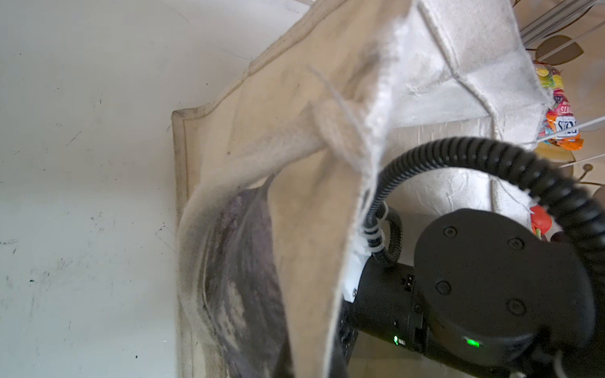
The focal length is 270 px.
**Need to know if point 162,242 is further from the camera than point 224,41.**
No.

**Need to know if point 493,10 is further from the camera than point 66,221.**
No.

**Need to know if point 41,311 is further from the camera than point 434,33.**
Yes.

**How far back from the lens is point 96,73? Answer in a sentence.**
The z-distance from the camera to point 96,73 is 31 centimeters.

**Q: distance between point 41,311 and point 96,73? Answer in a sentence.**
In the real scene, point 41,311 and point 96,73 are separated by 23 centimeters, point to point.

